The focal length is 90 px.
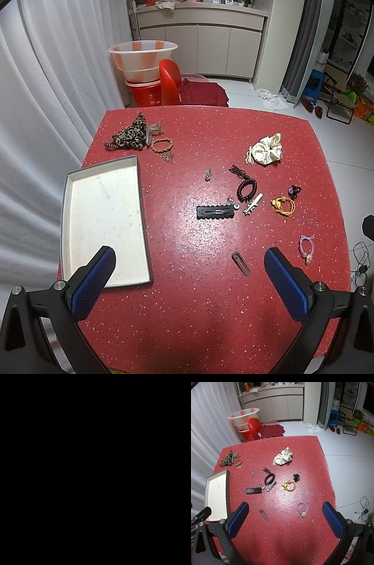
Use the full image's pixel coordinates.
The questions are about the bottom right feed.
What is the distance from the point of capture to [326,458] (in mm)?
1107

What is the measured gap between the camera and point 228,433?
900mm

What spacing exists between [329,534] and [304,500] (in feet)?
0.672

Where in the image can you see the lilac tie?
(302,507)

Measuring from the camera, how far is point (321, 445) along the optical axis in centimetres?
123.2

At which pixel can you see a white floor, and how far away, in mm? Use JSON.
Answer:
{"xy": [351, 469], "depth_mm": 990}

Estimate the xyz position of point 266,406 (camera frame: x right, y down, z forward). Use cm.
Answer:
(-31.5, -127.8, 127.0)

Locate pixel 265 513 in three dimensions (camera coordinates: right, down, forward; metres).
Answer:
(-0.073, 0.173, 0.340)

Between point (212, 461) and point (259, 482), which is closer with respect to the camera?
point (259, 482)

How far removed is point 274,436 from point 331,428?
1279 mm

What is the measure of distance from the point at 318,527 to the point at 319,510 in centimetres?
7.7

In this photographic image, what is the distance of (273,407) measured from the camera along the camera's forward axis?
1.296 meters

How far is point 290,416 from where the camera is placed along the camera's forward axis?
150.2cm

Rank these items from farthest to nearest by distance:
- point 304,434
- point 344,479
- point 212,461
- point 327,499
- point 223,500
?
point 304,434 → point 344,479 → point 212,461 → point 223,500 → point 327,499

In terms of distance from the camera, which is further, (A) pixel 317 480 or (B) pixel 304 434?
(B) pixel 304 434

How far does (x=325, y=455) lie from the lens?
113.5cm

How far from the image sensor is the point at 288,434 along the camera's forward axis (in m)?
1.442

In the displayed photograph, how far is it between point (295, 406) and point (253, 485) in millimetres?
1660

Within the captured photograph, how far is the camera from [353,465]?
1.011 metres
